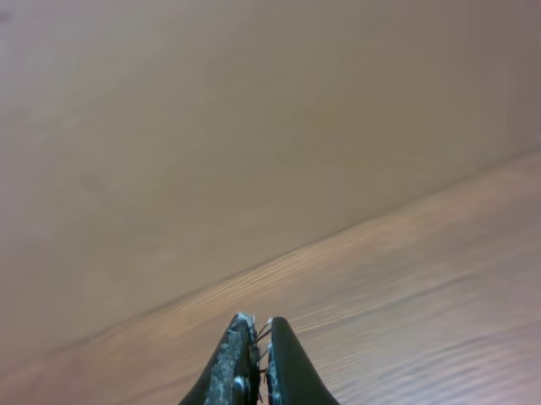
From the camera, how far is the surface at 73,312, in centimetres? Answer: 70.5 centimetres
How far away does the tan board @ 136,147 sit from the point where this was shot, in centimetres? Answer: 51.8 centimetres
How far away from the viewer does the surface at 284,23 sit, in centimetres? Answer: 44.5 centimetres
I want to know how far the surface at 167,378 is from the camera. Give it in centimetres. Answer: 60.3 centimetres
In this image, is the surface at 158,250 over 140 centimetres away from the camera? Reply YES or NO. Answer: NO
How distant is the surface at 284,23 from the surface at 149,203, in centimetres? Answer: 33.2 centimetres
